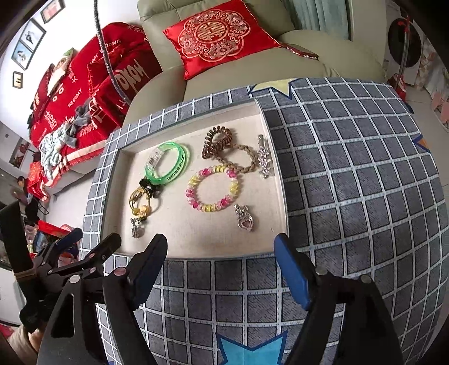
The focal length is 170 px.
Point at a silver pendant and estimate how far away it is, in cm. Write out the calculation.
Location: (245, 219)
Opposite edges: (242, 206), (247, 230)
Size in pixels = √((247 - 242)² + (230 - 206)²) = 25 px
Actual size ≈ 3.0 cm
Distance = focal length × actual size / size in pixels = 170 × 3.0 / 25 = 20.4 cm
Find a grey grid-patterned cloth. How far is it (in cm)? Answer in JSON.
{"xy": [367, 207], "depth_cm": 15.2}
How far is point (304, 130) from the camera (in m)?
0.217
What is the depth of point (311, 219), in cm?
17.6
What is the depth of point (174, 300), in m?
0.195
